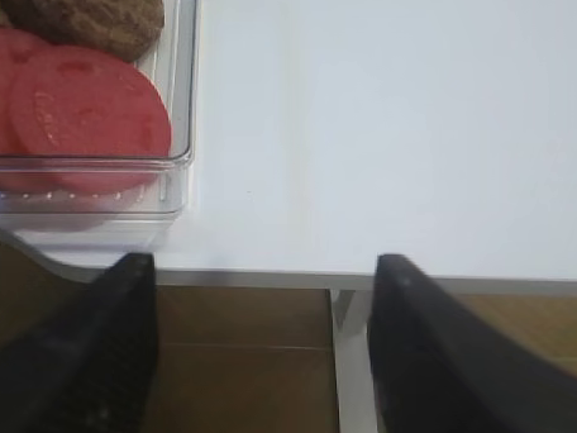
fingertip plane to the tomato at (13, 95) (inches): 6.5
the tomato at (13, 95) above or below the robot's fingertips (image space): above
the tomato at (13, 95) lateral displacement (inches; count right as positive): -4.4
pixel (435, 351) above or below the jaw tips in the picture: below
